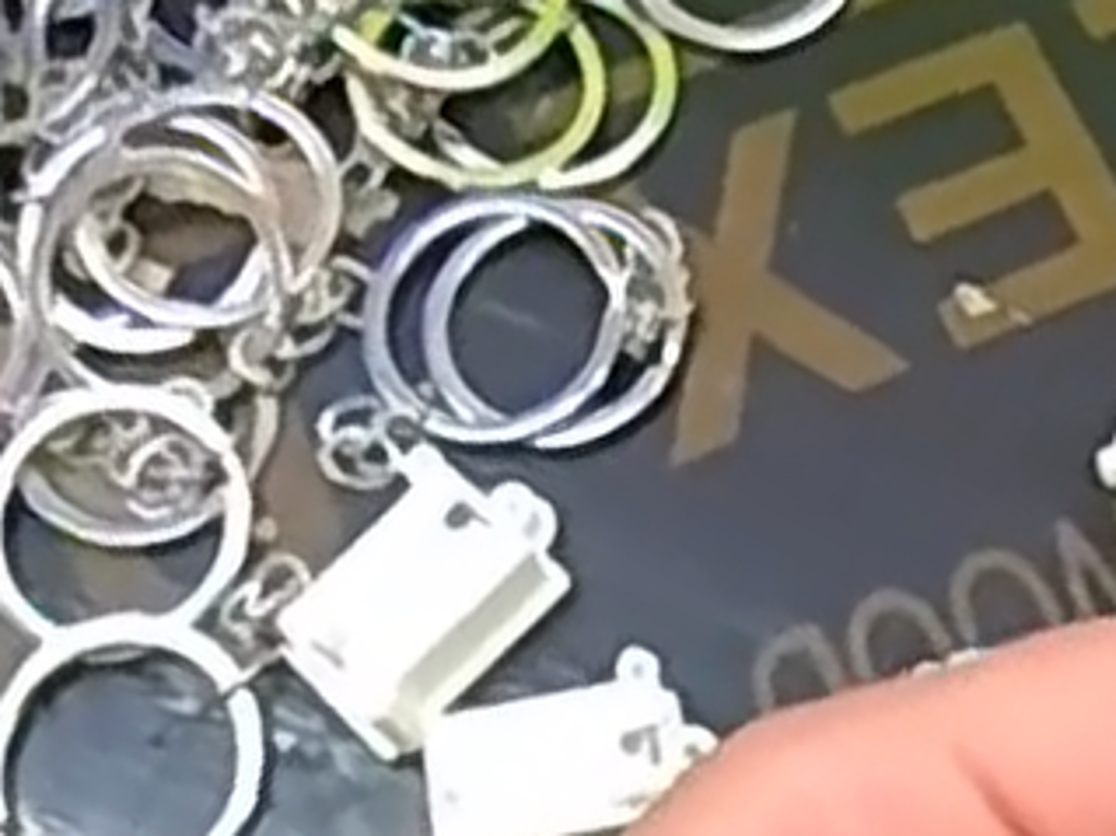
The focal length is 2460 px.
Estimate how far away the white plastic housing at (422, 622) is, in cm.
25.4
